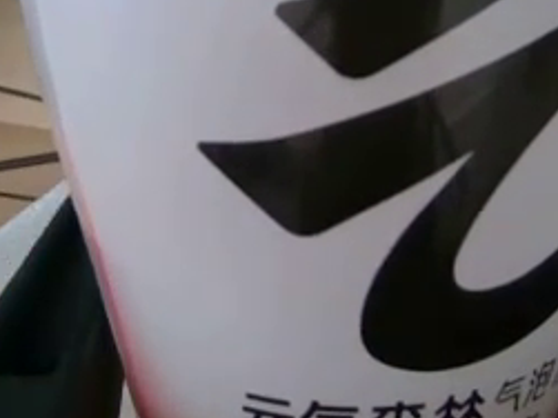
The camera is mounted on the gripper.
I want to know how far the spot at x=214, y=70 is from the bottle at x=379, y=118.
1.3 centimeters
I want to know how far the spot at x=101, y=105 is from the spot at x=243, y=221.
1.5 centimeters
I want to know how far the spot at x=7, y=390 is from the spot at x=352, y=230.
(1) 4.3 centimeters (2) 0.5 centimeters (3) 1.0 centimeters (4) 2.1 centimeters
1
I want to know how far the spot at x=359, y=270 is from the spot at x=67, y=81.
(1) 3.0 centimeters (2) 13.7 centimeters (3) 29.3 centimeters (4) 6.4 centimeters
1
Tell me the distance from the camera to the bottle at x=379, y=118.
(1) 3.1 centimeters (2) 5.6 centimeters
2
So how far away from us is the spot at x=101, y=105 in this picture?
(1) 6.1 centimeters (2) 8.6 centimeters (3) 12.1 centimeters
1
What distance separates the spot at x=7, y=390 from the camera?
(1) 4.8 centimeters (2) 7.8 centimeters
2
